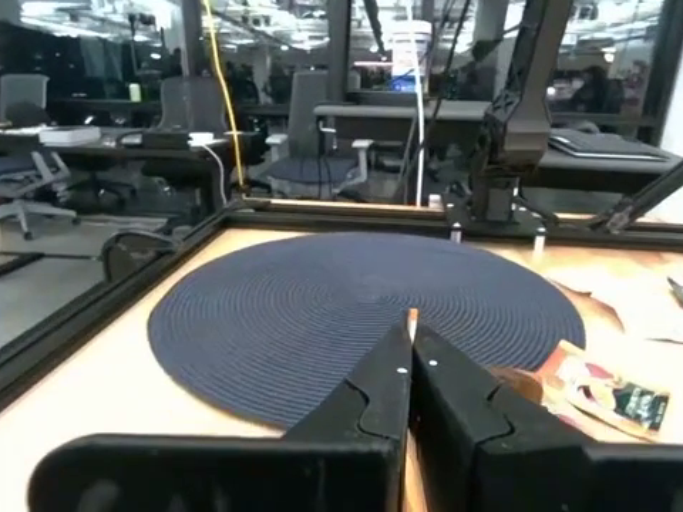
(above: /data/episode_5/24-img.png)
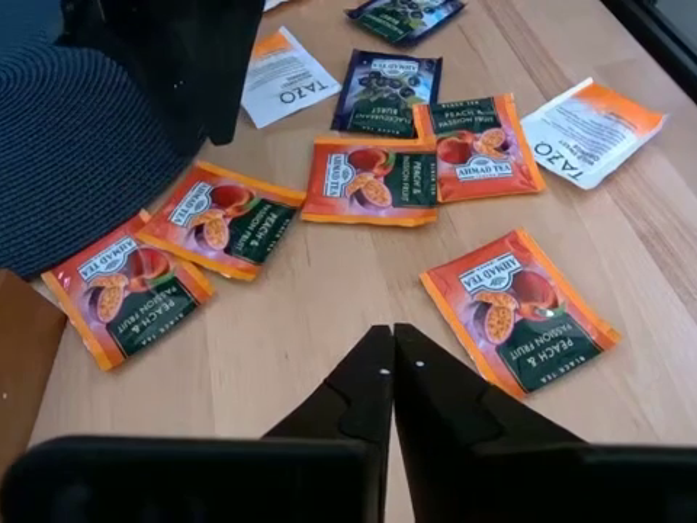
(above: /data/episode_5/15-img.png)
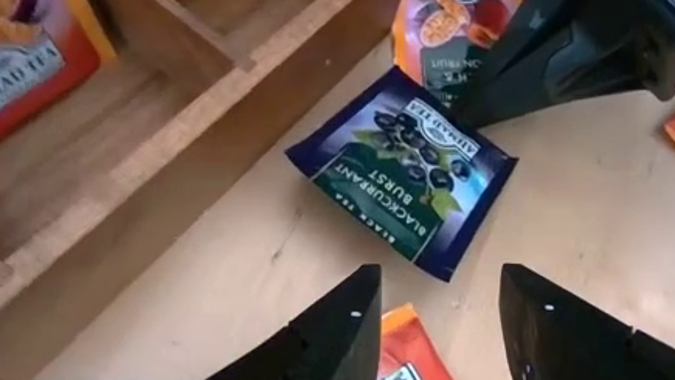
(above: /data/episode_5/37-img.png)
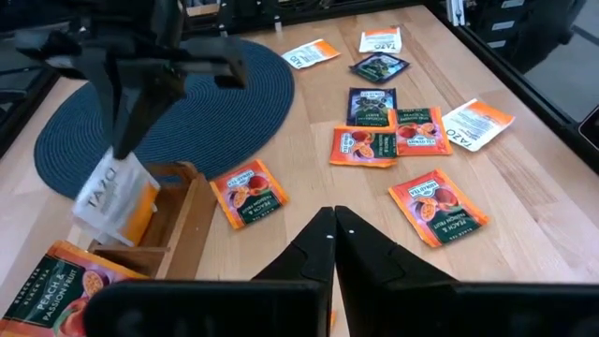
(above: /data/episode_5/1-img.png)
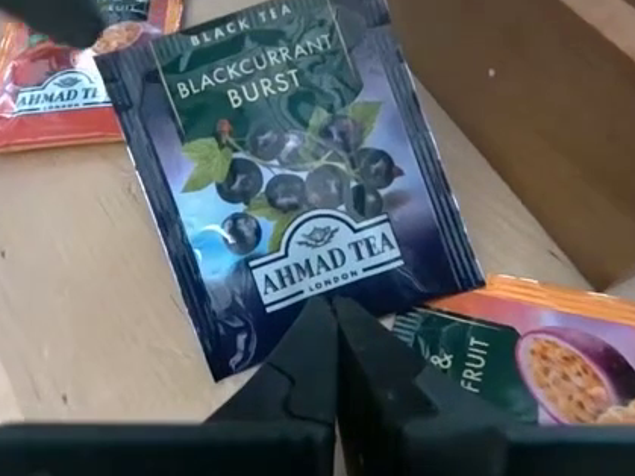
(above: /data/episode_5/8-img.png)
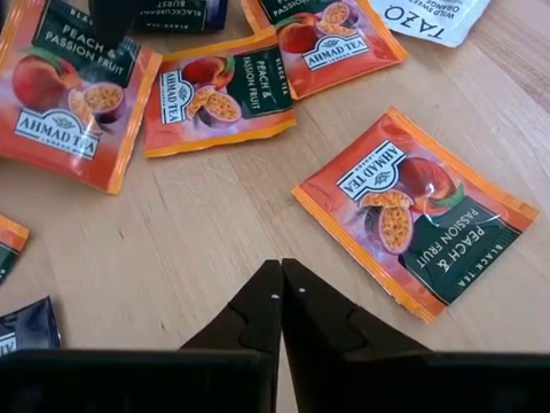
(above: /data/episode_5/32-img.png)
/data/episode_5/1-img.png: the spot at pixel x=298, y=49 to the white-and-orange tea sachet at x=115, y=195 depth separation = 26.3 centimeters
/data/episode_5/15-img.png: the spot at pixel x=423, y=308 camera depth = 23.7 centimeters
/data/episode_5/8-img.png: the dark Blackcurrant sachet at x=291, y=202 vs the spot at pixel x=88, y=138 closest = the dark Blackcurrant sachet at x=291, y=202
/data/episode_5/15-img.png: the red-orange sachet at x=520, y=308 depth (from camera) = 23.0 centimeters
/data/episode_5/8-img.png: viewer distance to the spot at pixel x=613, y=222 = 9.5 centimeters
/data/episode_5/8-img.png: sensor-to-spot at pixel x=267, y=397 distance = 6.4 centimeters
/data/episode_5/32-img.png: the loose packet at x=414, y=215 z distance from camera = 15.7 centimeters
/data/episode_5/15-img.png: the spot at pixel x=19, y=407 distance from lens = 20.4 centimeters
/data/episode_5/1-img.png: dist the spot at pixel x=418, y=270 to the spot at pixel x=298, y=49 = 52.4 centimeters
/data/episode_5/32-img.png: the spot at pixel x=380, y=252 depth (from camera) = 15.3 centimeters
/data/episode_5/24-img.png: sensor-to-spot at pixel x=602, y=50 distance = 321.6 centimeters
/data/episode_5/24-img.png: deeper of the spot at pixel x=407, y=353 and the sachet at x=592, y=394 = the sachet at x=592, y=394
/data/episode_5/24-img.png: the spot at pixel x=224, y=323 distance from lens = 38.5 centimeters
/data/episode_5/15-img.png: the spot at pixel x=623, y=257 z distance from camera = 24.8 centimeters
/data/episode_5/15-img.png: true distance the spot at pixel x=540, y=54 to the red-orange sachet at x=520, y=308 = 20.9 centimeters
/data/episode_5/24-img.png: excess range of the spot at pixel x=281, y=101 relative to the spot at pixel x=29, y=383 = 313.1 centimeters
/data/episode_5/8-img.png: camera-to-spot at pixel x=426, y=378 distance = 7.1 centimeters
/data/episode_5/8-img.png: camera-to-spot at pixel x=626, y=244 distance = 9.5 centimeters
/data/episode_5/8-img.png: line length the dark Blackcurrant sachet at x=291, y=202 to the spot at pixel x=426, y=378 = 5.1 centimeters
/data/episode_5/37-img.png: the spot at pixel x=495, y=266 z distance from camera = 18.0 centimeters
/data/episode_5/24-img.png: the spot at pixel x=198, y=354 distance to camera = 34.2 centimeters
